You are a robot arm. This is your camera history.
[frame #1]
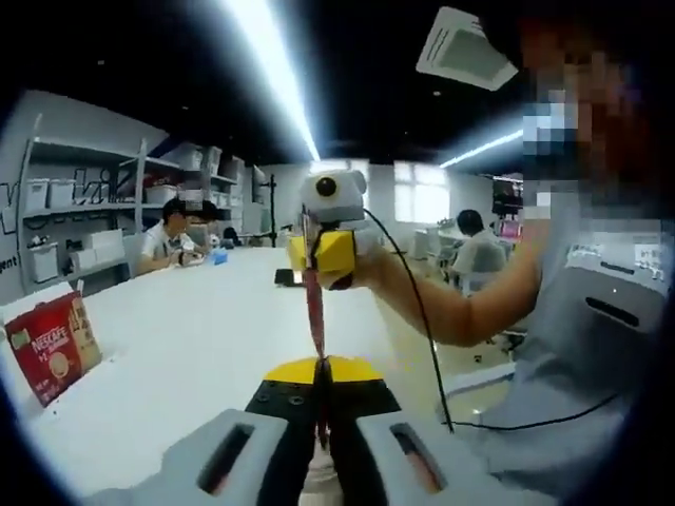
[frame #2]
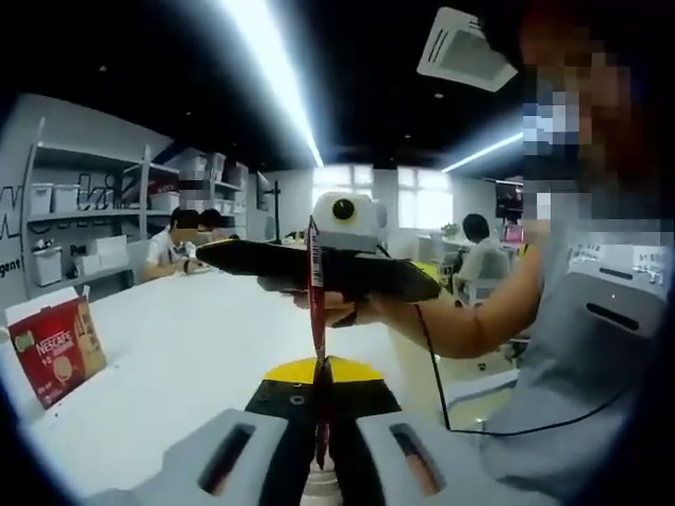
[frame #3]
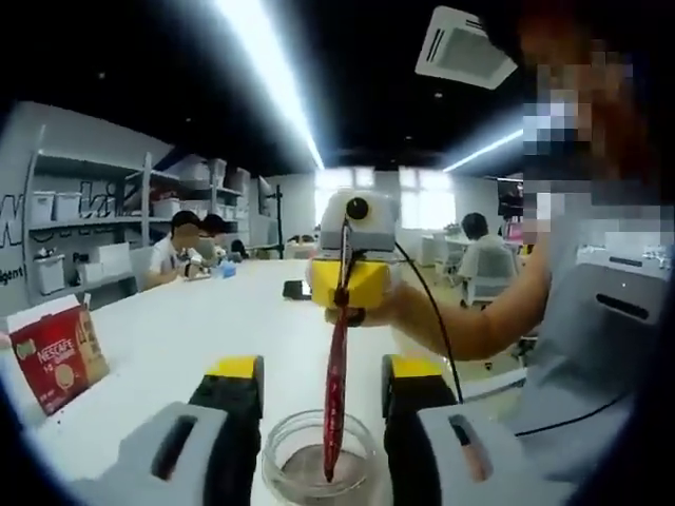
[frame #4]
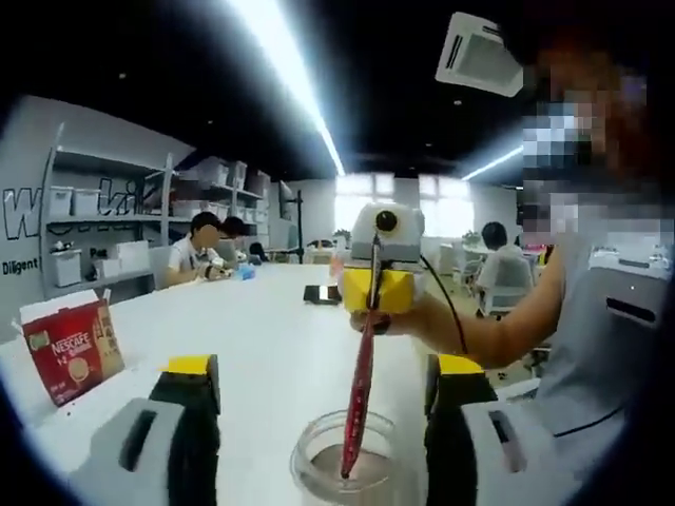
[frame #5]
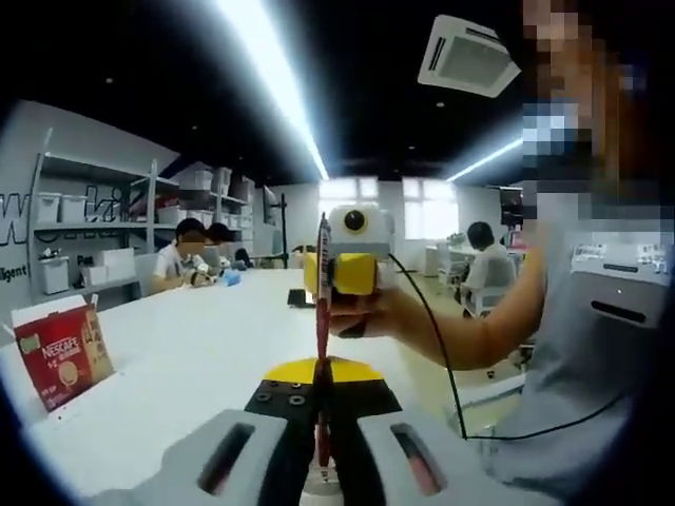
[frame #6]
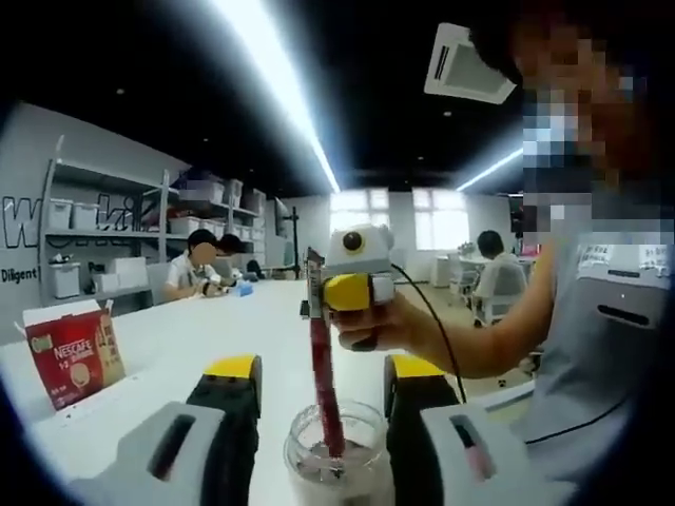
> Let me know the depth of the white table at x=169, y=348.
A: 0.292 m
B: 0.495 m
B
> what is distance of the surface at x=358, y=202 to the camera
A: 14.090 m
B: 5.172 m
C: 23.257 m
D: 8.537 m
B
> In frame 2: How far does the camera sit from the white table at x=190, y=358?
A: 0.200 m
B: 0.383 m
B
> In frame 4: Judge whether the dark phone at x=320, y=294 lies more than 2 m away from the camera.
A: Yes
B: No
B
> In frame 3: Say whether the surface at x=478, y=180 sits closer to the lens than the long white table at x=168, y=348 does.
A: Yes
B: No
B
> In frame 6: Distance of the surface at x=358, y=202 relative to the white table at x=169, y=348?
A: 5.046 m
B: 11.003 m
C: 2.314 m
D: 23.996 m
A
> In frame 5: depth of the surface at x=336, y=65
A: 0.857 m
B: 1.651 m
B
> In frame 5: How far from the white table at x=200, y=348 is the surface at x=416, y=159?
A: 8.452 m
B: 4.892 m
B
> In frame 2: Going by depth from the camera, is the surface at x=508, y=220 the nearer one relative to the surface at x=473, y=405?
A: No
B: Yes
A
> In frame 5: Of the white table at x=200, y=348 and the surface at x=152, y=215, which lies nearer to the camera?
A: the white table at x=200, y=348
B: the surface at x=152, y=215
A
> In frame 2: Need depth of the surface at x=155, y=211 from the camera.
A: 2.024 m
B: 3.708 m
A
